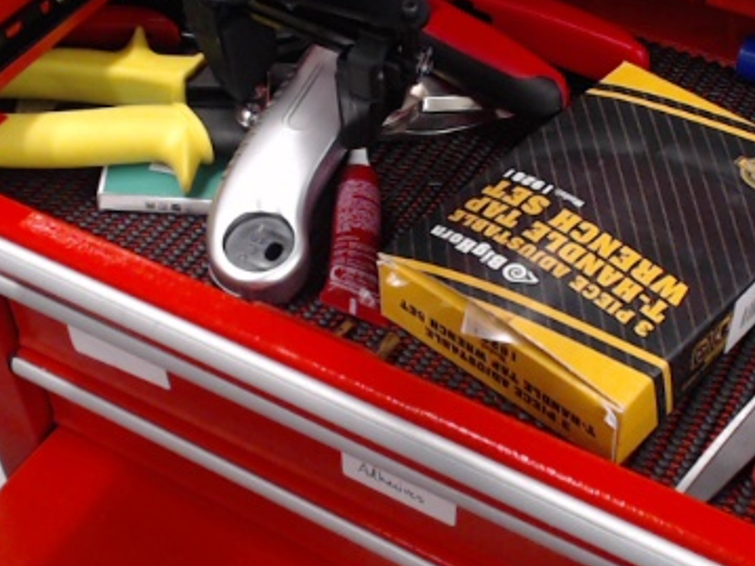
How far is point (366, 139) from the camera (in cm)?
44.5
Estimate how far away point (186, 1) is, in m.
0.436
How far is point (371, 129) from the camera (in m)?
0.439
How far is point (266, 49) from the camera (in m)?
0.479
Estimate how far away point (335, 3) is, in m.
0.403
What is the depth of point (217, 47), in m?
0.448
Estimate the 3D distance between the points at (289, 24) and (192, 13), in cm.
3.6
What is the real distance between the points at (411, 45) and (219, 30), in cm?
7.6
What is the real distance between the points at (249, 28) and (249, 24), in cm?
0.2
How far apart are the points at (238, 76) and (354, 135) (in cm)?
5.5
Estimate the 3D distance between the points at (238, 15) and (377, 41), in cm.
6.9
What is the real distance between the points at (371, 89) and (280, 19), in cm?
4.3
